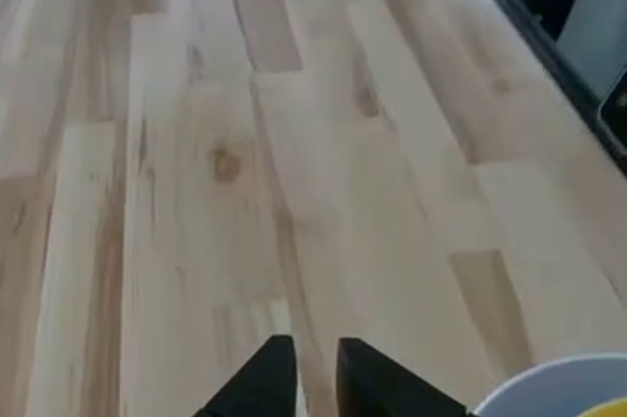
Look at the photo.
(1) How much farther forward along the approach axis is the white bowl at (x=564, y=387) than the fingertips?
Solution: 9.7cm
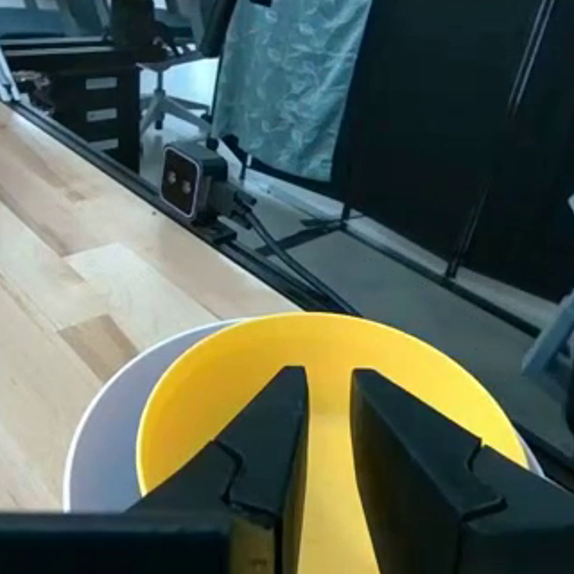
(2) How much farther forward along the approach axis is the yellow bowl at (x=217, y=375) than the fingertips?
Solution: 9.4cm
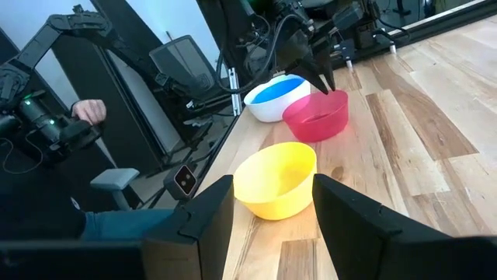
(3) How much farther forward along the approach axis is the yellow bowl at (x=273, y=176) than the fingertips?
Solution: 24.7cm
